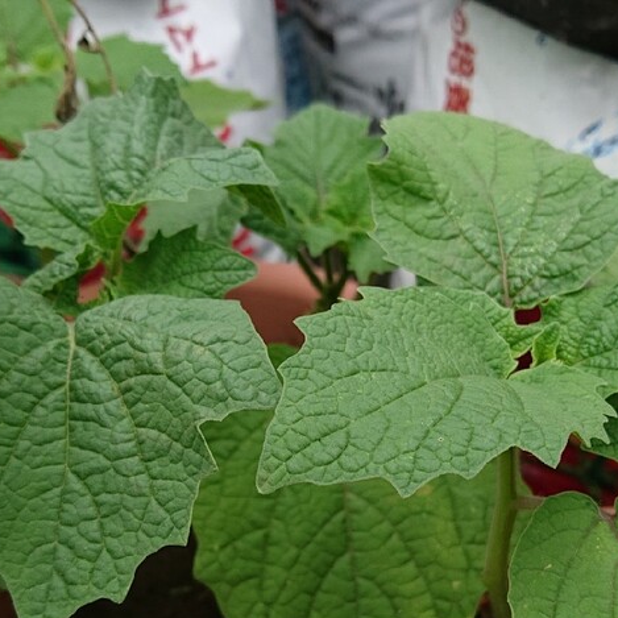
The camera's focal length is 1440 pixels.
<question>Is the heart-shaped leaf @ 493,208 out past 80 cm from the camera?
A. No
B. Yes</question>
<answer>A</answer>
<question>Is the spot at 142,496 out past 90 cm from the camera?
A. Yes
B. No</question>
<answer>B</answer>
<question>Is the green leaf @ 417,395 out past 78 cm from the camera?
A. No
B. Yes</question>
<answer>A</answer>
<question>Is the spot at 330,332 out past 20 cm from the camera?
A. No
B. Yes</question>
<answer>B</answer>
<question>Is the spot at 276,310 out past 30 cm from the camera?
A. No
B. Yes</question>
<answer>B</answer>
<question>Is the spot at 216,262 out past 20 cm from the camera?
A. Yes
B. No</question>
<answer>A</answer>
